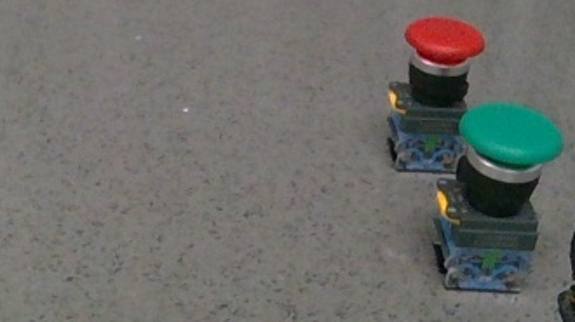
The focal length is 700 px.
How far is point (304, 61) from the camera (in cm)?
47.1
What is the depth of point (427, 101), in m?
0.351
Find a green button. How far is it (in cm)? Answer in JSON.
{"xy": [511, 134], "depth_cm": 25.7}
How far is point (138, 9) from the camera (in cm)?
54.1
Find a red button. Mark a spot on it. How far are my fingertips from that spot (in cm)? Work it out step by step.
Where the fingertips would meet: pixel (267, 229), depth ≈ 10.2 cm
Red button: pixel (441, 39), depth ≈ 34.1 cm
Ahead = object depth − fingertip depth = 34.1 − 10.2 = 23.9 cm
Right of the fingertips ≈ 10.7 cm
Down from the fingertips ≈ -4.3 cm
Distance = √(ahead² + right² + down²) = √(23.9² + 10.7² + (-4.3)²) = 26.5 cm
